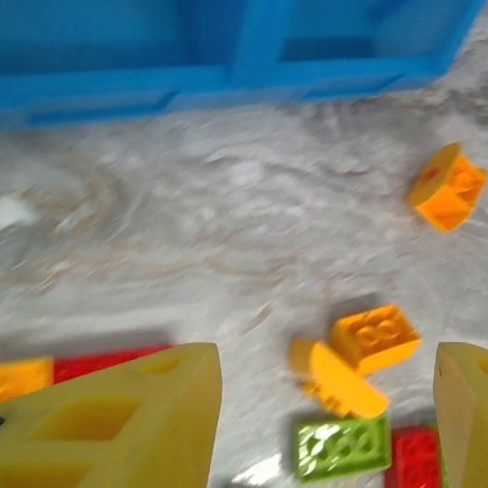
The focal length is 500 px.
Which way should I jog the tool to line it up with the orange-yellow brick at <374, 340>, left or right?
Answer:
Right.
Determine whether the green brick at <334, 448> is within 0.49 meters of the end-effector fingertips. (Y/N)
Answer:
Y.
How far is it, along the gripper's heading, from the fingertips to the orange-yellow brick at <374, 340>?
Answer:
0.173 meters.
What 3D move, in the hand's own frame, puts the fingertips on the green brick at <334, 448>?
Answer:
0.006 meters to the right; 0.205 meters down; 0.135 meters forward.
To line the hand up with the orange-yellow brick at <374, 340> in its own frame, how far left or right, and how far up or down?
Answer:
0.031 meters to the right; 0.154 meters down.
